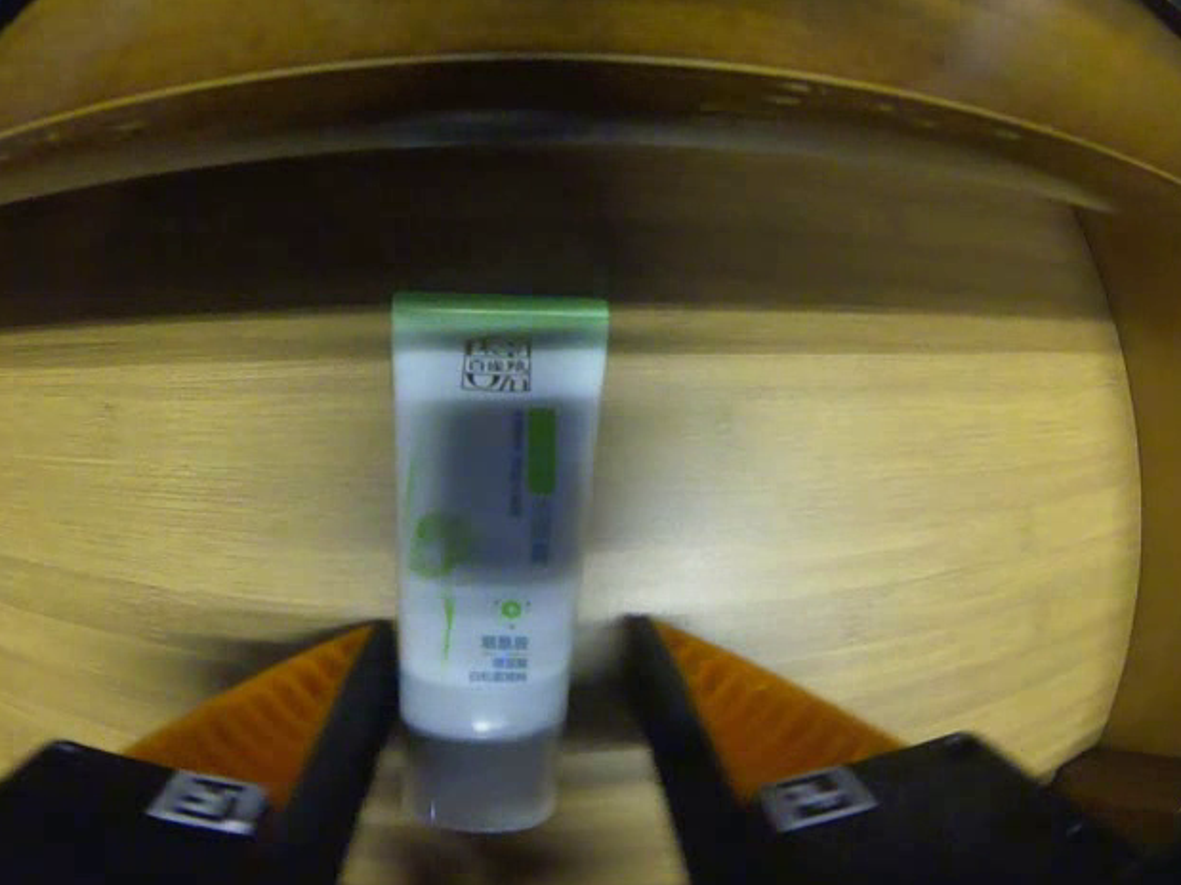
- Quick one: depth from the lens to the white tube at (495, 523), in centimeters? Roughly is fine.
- 13 centimeters
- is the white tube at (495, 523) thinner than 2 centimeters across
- no
